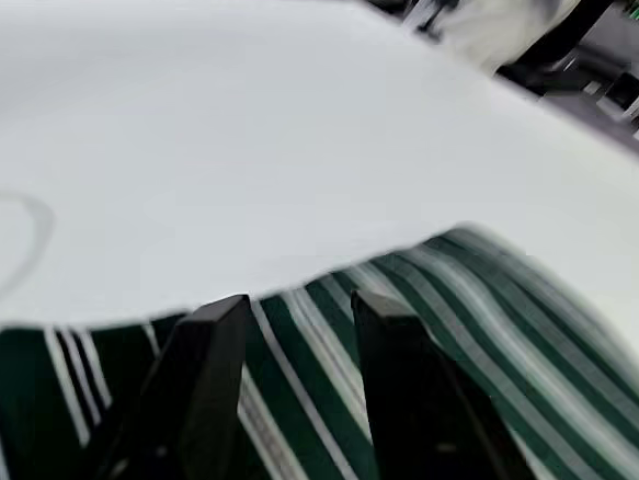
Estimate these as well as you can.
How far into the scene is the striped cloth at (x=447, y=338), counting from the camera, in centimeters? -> 18.2 centimeters
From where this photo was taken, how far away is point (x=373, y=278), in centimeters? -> 19.5 centimeters
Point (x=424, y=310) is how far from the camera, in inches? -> 7.4 inches
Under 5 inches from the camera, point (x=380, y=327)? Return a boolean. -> true
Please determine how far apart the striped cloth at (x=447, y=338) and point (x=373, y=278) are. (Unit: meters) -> 0.052 meters
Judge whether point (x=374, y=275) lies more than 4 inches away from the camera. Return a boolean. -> true
